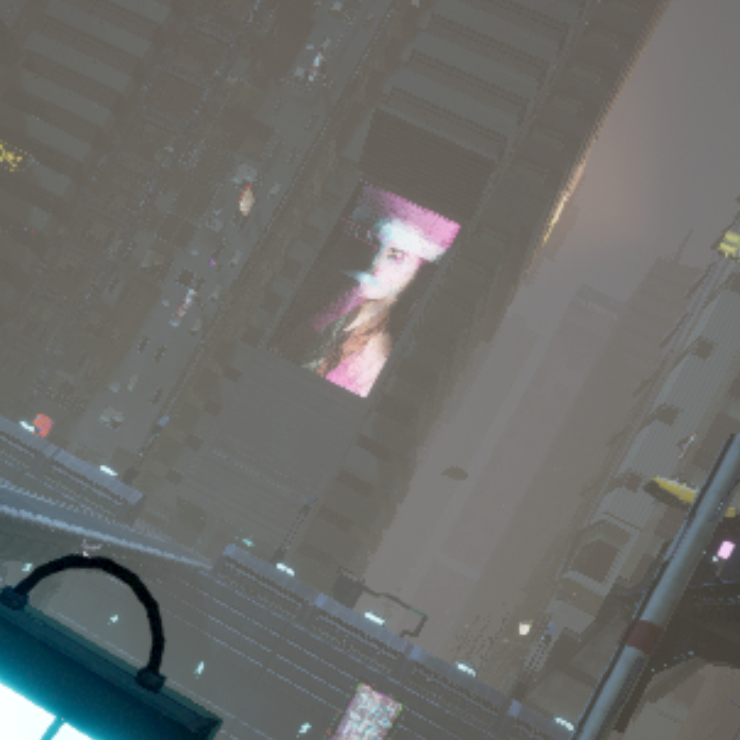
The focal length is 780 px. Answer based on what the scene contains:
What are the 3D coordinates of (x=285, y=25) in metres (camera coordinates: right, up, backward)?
(-7.10, 26.47, -69.64)

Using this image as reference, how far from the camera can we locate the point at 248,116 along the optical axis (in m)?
65.2

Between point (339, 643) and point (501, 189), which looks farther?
point (501, 189)

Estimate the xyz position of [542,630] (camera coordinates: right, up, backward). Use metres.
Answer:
(13.77, -20.99, -60.65)

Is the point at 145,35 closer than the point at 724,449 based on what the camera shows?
No

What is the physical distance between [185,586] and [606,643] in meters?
23.1

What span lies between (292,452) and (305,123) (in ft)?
84.7

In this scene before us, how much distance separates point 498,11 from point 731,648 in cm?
4817

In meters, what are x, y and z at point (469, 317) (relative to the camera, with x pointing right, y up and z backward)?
(7.51, 3.46, -63.67)

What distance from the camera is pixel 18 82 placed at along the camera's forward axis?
208 feet

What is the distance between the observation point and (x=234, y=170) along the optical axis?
6389cm

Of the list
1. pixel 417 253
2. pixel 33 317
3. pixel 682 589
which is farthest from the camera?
pixel 417 253

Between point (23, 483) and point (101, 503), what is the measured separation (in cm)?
466

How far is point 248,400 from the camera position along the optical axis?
56557 millimetres

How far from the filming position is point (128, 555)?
33866mm

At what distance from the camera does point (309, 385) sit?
56711mm

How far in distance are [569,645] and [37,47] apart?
2278 inches

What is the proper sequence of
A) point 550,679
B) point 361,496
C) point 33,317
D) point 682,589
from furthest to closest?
point 33,317
point 361,496
point 550,679
point 682,589

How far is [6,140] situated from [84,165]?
6567 millimetres

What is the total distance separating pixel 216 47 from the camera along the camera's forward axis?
67203mm

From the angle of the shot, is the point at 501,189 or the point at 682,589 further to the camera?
the point at 501,189

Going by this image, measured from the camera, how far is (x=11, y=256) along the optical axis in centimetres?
5915

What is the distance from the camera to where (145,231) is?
206 ft
